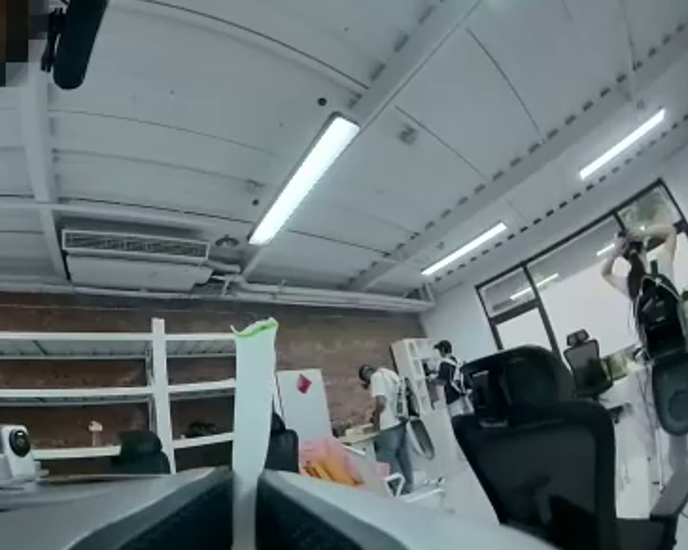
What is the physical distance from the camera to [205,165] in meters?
1.738

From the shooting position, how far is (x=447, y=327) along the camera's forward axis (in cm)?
463.8

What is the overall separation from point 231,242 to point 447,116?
1852 mm

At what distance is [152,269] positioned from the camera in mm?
1985

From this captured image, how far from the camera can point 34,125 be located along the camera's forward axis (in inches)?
32.24

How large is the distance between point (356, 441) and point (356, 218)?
2195 millimetres

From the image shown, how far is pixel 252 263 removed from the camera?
104.05 inches

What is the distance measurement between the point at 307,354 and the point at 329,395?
1.810ft

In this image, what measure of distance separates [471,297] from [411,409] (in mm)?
2484

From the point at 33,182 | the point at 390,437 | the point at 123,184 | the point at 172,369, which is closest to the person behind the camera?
the point at 33,182

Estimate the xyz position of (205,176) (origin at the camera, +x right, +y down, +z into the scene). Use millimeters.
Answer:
(-924, -721, 1812)

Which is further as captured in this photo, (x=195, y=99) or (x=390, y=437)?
(x=390, y=437)

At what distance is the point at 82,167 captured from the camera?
4.249ft

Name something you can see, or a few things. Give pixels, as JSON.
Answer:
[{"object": "straw", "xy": [252, 464]}]

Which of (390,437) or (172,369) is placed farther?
(390,437)

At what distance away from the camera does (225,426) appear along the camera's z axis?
2143 millimetres

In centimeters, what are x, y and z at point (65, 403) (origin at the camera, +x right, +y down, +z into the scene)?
(-206.2, 94.4, 133.4)

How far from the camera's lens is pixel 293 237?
2.840 m
